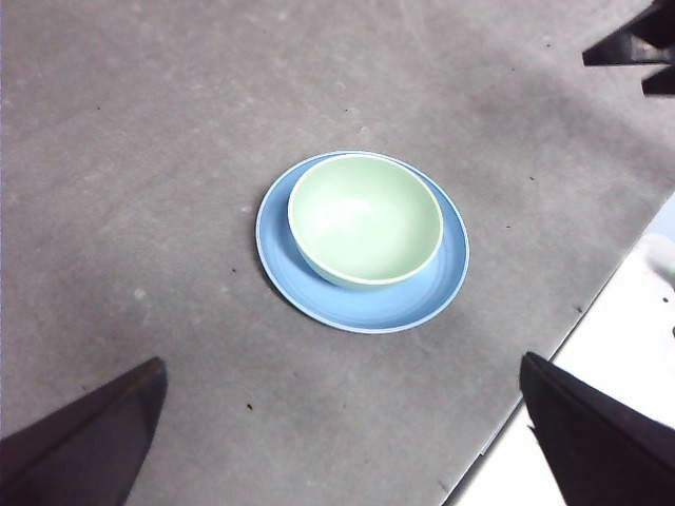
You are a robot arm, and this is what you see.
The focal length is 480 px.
Along the gripper's forward direction, how far do the fingertips have left to the blue plate at pixel (402, 306)?
[A] 132.1 centimetres
[B] 60.7 centimetres
[C] 27.9 centimetres
=> C
How far does the arm still need to advance before the fingertips are even with the green bowl at pixel (364, 218)?
[A] 74.1 centimetres
[B] 34.7 centimetres
=> B
Does aligning the hand with the green bowl at pixel (364, 218) involve moving right?
[A] No
[B] Yes
=> B
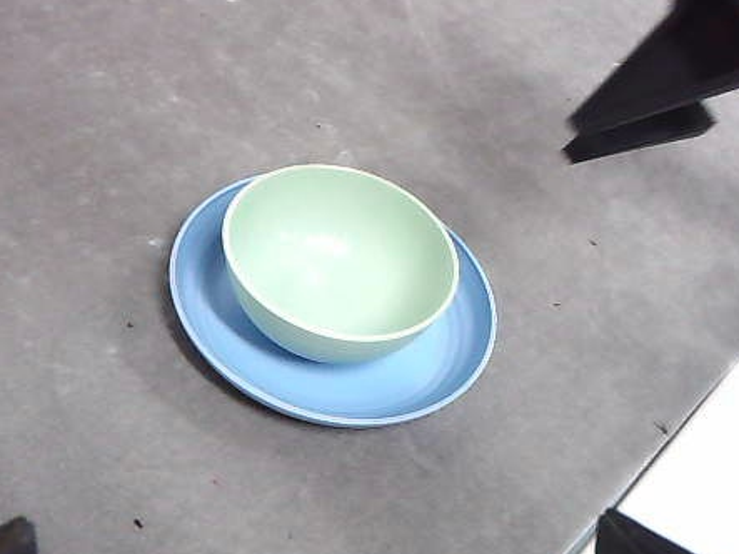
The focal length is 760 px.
Along the gripper's forward direction, how far do the fingertips have left to the blue plate at pixel (409, 384)?
[A] 30.0 centimetres
[B] 17.5 centimetres
[C] 10.2 centimetres
[D] 51.7 centimetres
=> A
How far does the arm still need to advance before the fingertips are even with the green bowl at pixel (342, 264)?
[A] 36.8 centimetres
[B] 21.1 centimetres
[C] 12.2 centimetres
=> A
Does aligning the hand with the green bowl at pixel (342, 264) involve moving right?
[A] Yes
[B] No
=> A
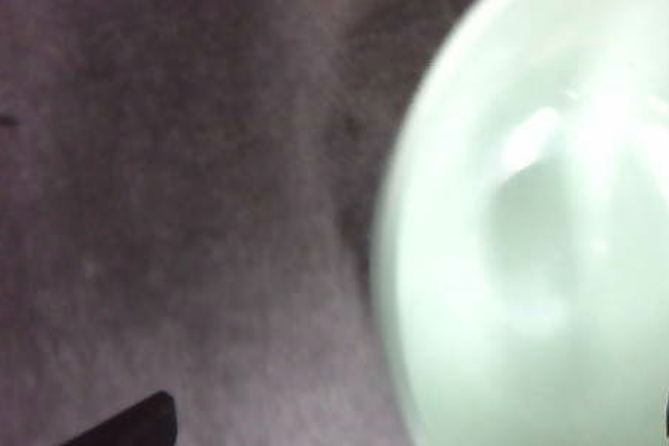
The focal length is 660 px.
Along the gripper's forward direction, how far do the fingertips have left to the green bowl at pixel (634, 191)?
[A] 7.5 centimetres
[B] 11.7 centimetres
=> A
Does aligning the hand with the green bowl at pixel (634, 191) involve moving right?
[A] Yes
[B] No
=> A
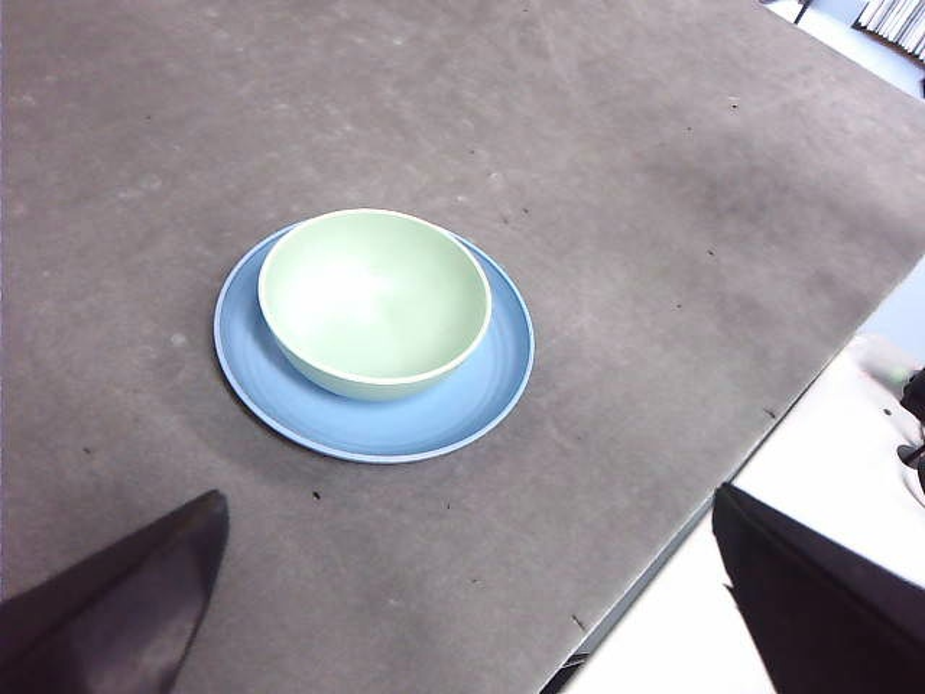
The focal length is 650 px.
Along the gripper's forward direction, how far do the fingertips have left to the blue plate at pixel (431, 422)?
[A] 5.6 centimetres
[B] 12.0 centimetres
[C] 25.7 centimetres
[D] 54.9 centimetres
=> C
Does aligning the hand with the blue plate at pixel (431, 422) involve moving right?
[A] Yes
[B] No
=> B
